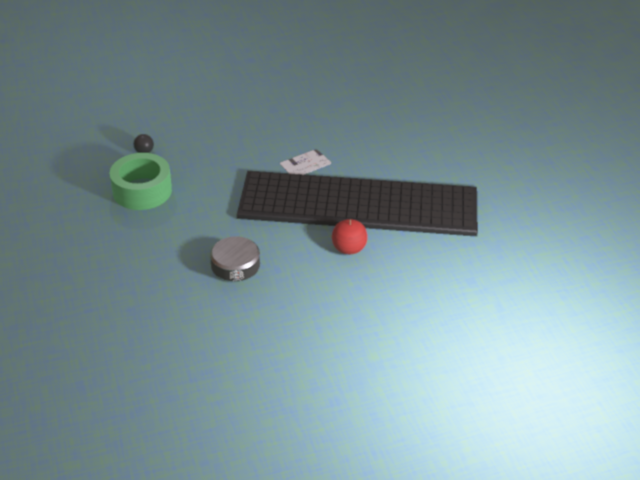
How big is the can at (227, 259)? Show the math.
Real span ≈ 8.3 cm
Edge pixels: (210, 259), (259, 259)
Span in pixels = 259 - 210 = 49 px
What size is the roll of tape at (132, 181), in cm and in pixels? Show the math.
Real span ≈ 10.6 cm
Edge pixels: (111, 184), (170, 178)
Span in pixels = √((170 - 111)² + (184 - 178)²) = 59 px
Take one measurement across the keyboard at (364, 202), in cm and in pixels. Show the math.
Real span ≈ 43.4 cm
Edge pixels: (241, 194), (477, 211)
Span in pixels = √((477 - 241)² + (211 - 194)²) = 237 px
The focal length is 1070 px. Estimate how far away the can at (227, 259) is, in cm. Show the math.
Depth = focal length × real span / span in pixels = 1070 × 8.3 / 49 = 181.2 cm
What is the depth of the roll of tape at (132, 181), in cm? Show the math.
Depth = focal length × real span / span in pixels = 1070 × 10.6 / 59 = 192.2 cm
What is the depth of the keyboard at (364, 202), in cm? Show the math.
Depth = focal length × real span / span in pixels = 1070 × 43.4 / 237 = 195.9 cm
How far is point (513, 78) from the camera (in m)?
2.302
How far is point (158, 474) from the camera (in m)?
1.525
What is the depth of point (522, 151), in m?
2.107
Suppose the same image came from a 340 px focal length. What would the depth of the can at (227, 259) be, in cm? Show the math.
Depth = focal length × real span / span in pixels = 340 × 8.3 / 49 = 57.6 cm
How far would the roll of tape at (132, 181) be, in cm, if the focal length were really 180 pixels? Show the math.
Depth = focal length × real span / span in pixels = 180 × 10.6 / 59 = 32.3 cm
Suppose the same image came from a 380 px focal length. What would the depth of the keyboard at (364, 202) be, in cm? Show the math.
Depth = focal length × real span / span in pixels = 380 × 43.4 / 237 = 69.6 cm
